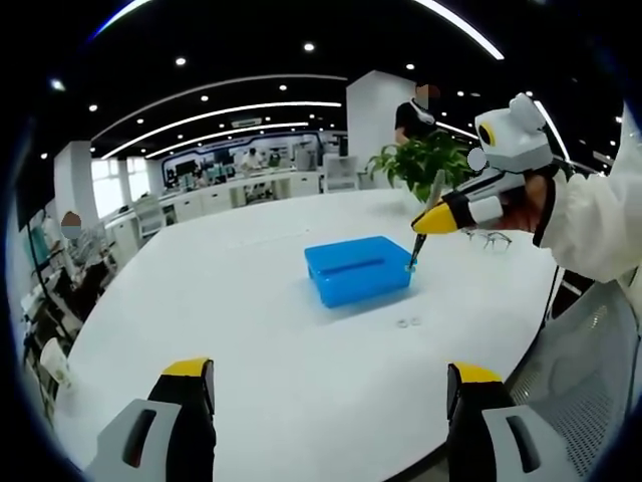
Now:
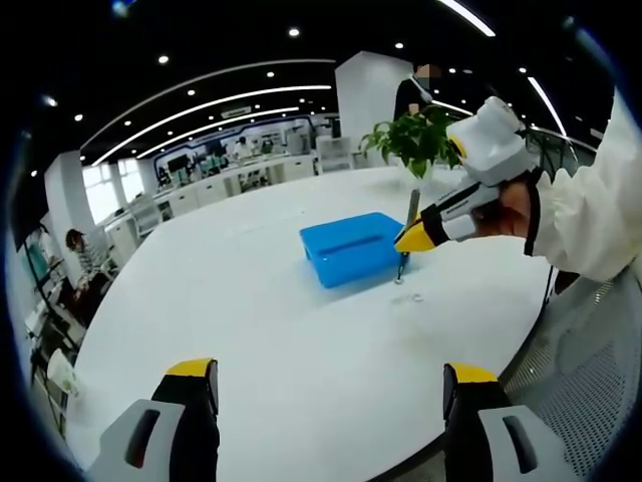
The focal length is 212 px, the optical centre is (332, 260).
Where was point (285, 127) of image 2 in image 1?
[293, 141]
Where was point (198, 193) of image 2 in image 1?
[203, 200]
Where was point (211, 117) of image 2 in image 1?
[221, 125]
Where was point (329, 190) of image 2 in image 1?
[334, 209]
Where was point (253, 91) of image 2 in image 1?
[264, 103]
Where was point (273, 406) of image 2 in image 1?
[271, 419]
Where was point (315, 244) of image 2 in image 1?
[319, 264]
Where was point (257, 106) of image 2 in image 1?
[267, 119]
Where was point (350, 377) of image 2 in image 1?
[348, 395]
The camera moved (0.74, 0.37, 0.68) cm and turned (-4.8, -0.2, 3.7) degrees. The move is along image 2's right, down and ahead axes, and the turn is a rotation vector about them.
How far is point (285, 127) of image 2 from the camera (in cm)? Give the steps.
In image 1: (293, 141)
Lens distortion: too large to triangulate
Depth by eye ≈ 453.1 cm
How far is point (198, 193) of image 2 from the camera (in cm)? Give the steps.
In image 1: (203, 200)
Lens distortion: too large to triangulate
Depth by eye ≈ 213.6 cm
